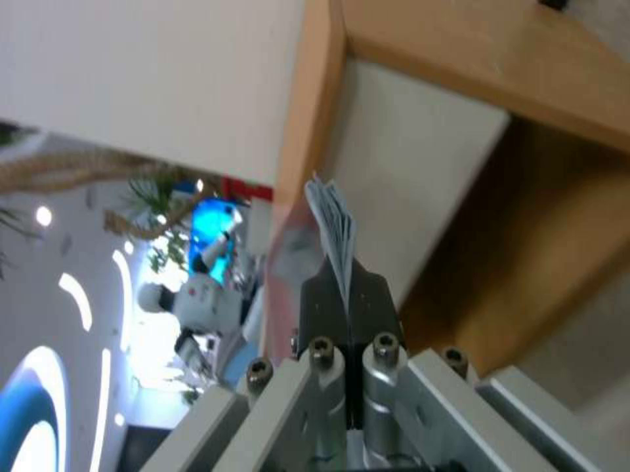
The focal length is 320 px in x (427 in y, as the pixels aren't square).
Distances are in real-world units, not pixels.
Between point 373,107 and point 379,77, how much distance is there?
0.064ft

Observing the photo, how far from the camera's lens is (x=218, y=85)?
2.036 feet

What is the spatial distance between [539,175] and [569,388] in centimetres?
23.9

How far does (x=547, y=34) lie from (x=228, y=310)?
6.001 feet

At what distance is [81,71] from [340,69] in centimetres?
60.0

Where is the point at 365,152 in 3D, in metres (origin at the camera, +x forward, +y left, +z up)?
(0.295, -0.044, 0.059)

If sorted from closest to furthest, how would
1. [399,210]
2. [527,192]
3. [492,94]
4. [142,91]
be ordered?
[492,94] → [399,210] → [527,192] → [142,91]

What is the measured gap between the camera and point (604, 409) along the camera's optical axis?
1.380 ft

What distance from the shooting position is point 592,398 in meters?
0.43

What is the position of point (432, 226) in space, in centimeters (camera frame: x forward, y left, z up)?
(35.5, -12.8, 0.9)

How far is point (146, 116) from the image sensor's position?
25.68 inches

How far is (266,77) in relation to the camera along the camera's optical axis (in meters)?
0.61

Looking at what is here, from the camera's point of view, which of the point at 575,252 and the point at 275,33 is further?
the point at 275,33

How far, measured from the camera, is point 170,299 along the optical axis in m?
1.95

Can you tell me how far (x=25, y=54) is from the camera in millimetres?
575

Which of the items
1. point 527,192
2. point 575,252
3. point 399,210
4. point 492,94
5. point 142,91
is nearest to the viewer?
point 492,94

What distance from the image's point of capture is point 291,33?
22.47 inches

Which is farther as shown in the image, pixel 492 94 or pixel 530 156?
pixel 530 156

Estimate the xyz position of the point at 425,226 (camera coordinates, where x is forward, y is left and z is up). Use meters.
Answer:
(0.354, -0.119, 0.009)

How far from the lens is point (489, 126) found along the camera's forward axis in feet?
0.94

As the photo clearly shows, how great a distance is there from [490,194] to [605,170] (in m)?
0.19

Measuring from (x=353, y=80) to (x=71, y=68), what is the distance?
0.61 m
